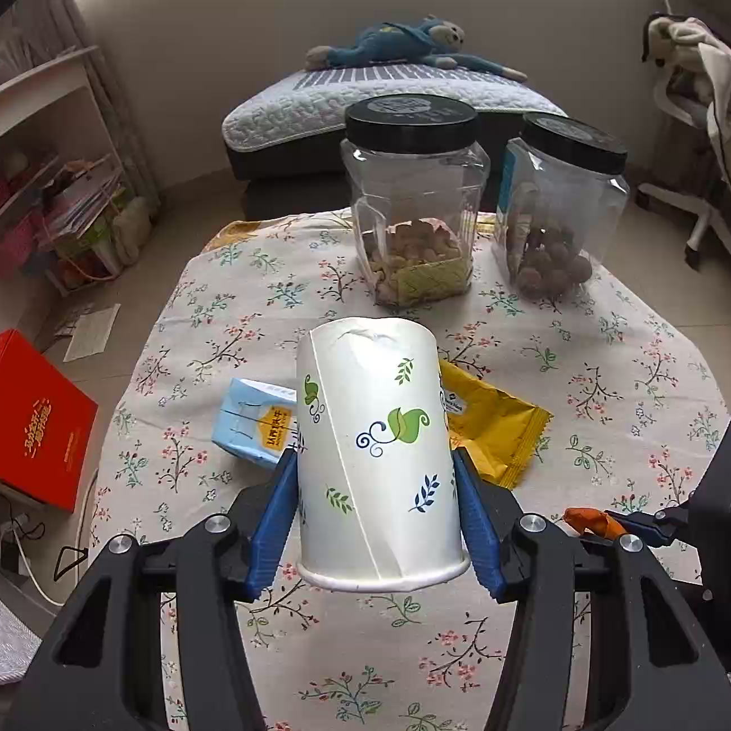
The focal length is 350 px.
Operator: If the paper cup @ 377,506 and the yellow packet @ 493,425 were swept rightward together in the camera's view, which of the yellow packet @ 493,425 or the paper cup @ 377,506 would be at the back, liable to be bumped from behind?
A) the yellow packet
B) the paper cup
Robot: B)
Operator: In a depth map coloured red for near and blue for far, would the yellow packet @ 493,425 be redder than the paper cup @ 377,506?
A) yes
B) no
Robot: B)
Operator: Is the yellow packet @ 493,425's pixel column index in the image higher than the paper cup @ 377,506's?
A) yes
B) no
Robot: A)
